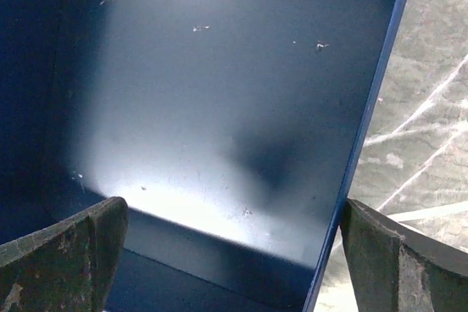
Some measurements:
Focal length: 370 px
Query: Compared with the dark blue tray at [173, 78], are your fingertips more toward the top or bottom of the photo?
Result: bottom
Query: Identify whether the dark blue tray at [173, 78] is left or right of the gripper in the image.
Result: left
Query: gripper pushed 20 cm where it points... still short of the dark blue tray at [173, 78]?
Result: no
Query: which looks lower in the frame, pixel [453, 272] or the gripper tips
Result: pixel [453, 272]
